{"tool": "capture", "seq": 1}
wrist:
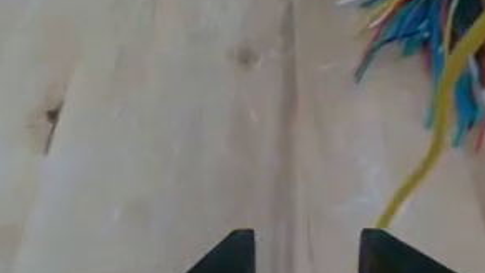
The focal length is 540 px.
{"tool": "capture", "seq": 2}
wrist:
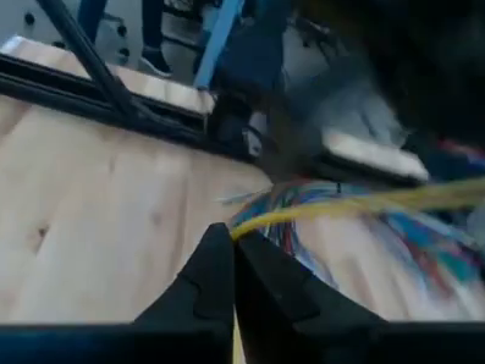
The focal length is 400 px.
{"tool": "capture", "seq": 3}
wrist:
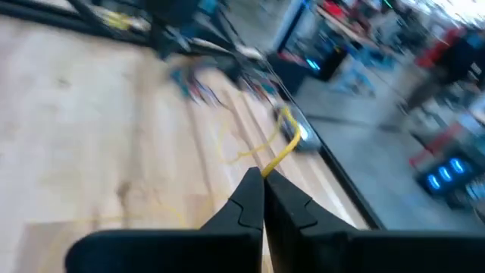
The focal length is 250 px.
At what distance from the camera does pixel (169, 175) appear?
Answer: approximately 39.5 cm
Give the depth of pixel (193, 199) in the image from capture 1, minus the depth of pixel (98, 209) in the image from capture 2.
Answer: -11.8 cm
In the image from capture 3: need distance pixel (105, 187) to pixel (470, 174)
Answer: approximately 297.3 cm
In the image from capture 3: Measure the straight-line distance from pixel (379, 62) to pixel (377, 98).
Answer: approximately 74.2 cm
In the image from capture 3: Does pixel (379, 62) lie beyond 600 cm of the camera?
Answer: no
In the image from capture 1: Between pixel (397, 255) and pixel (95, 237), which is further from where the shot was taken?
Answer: pixel (95, 237)
